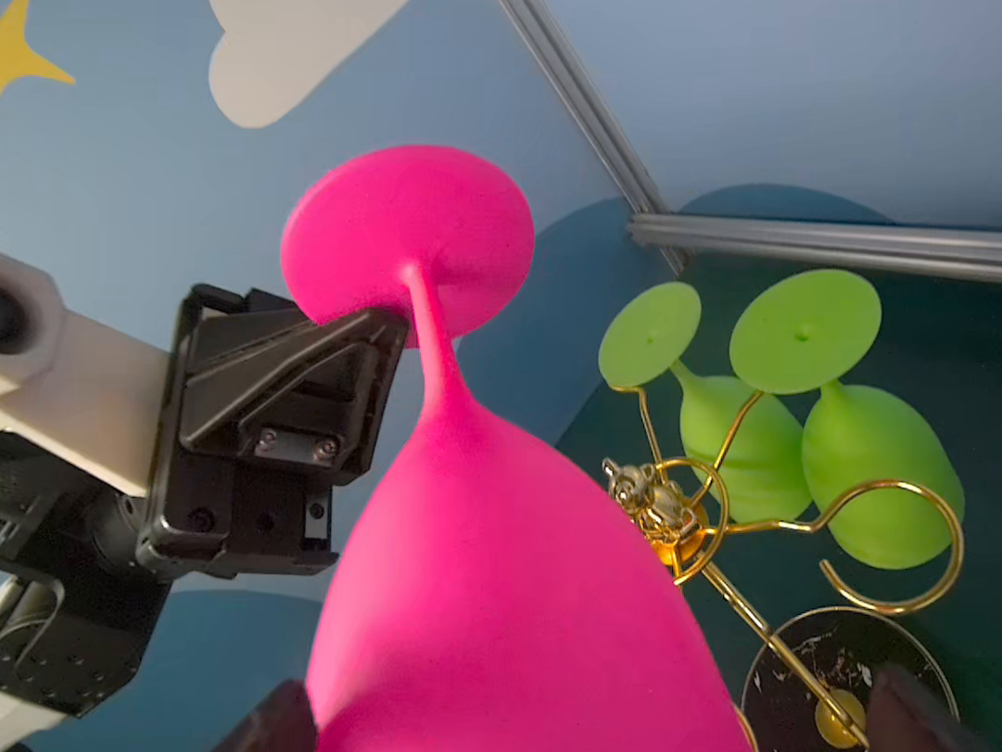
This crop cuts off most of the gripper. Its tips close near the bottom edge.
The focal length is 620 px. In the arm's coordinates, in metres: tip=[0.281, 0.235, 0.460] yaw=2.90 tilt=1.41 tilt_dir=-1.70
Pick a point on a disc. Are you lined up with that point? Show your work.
Disc: pixel (810, 324)
Where the gripper would land if lowered straight down: (571, 706)
Error right in the picture ~ 0.054 m
Error up in the picture ~ 0.212 m
Picture right, in the arm's axes = (cos(yaw), sin(yaw)) = (cos(2.90), sin(2.90)) = (-0.971, 0.239)
Picture up, in the arm's axes = (-sin(yaw), cos(yaw)) = (-0.239, -0.971)
Move = error right * picture right + error up * picture up = 0.054 * (-0.971, 0.239) + 0.212 * (-0.239, -0.971) = (-0.103, -0.193) m
Target = tip + move = (0.281, 0.235) + (-0.103, -0.193) = (0.178, 0.042) m
Length of the move = sqrt((-0.103)**2 + (-0.193)**2) = 0.219 m
Lined up (within 0.02 m)? 0.219 >= 0.02, so no
